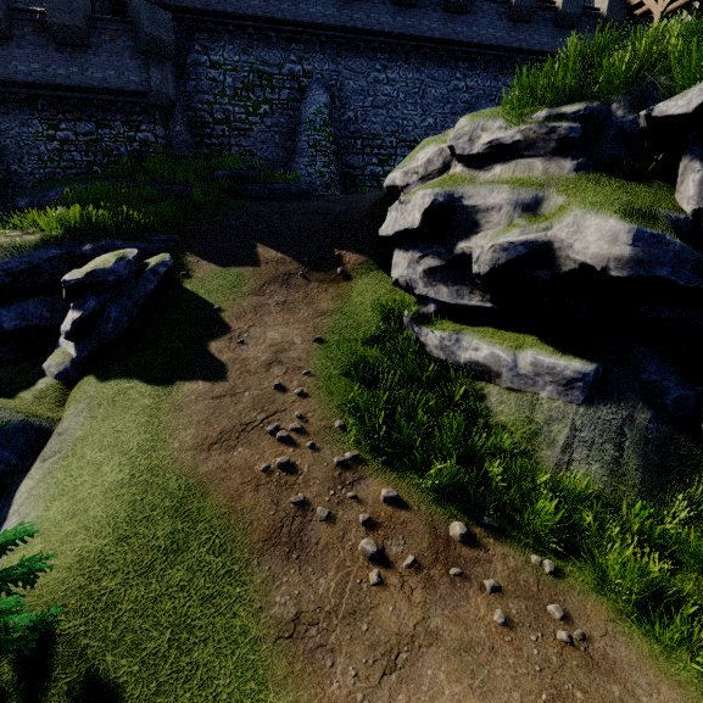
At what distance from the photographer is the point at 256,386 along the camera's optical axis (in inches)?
351

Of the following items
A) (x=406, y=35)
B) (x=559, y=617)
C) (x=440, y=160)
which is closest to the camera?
(x=559, y=617)

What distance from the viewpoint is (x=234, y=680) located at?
4748 mm

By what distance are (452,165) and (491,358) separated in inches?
189

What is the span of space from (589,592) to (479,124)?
8980mm

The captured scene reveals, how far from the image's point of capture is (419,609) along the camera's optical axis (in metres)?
5.50

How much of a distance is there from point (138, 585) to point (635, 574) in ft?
22.8

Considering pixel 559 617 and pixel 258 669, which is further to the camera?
pixel 559 617

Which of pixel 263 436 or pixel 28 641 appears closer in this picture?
pixel 28 641

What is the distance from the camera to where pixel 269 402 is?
8549 mm

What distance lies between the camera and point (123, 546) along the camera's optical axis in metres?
5.85

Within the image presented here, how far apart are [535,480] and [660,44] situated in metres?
8.43

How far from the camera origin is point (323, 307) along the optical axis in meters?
12.2

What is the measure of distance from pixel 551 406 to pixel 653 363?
6.43 ft

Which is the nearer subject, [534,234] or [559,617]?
[559,617]

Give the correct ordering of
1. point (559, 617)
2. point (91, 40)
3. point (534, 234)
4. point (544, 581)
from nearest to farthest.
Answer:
point (559, 617)
point (544, 581)
point (534, 234)
point (91, 40)

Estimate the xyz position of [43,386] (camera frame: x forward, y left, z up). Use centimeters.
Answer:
(956, 738, -82)

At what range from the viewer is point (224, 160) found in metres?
18.6

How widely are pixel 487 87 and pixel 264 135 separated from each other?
14.0 metres

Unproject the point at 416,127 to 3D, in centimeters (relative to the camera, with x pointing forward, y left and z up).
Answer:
(2342, -401, 1386)

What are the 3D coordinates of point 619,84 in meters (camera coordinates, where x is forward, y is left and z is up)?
(7.12, -5.11, 5.09)

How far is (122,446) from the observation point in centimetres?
748

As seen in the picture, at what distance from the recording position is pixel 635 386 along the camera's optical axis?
24.0ft
